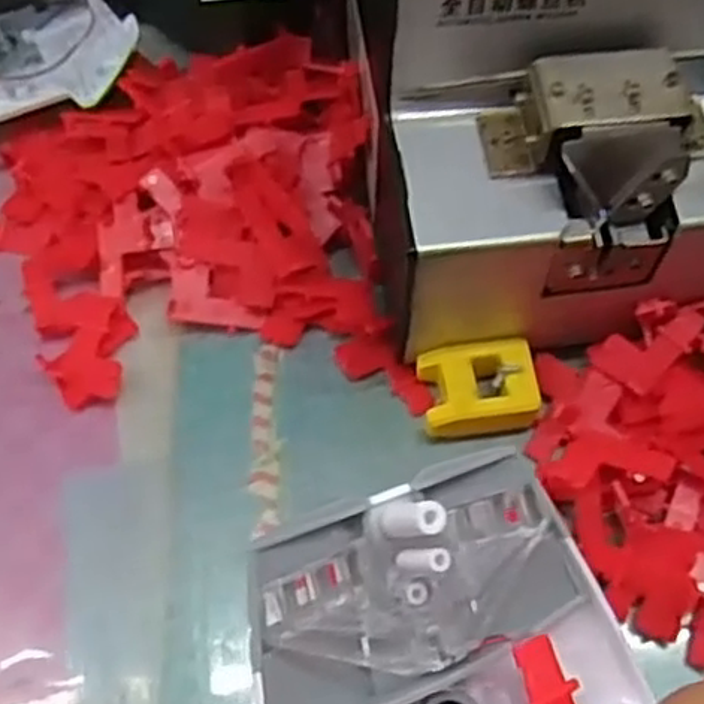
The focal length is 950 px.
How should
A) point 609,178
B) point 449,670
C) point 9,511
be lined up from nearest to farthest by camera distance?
1. point 449,670
2. point 609,178
3. point 9,511

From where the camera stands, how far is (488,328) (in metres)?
0.342

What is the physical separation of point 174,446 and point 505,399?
4.66 inches

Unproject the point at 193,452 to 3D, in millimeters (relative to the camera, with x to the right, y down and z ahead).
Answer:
(-56, 36, 340)

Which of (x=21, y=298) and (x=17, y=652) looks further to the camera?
(x=21, y=298)

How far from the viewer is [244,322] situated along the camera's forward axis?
356 millimetres

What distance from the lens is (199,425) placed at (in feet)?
1.128

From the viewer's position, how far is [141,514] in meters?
0.330

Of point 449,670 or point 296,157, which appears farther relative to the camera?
point 296,157

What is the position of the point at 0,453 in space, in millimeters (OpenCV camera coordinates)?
(-122, 36, 340)

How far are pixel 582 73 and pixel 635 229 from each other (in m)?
0.051

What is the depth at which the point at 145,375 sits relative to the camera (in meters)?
0.352

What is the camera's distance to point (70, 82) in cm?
39.5

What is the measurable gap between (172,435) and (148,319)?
0.047 m

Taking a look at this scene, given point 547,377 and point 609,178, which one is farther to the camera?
point 547,377

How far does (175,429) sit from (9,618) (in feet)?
0.267

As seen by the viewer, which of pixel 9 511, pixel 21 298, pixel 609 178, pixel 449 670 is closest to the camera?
pixel 449 670

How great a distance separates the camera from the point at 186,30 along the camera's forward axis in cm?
41.0

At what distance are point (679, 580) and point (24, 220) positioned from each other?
0.897 feet

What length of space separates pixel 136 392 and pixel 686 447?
19.4 cm

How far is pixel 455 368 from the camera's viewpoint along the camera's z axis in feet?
1.100

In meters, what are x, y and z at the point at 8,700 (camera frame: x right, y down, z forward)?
(-0.107, 0.109, 0.302)

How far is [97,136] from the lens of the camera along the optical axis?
37.9 centimetres
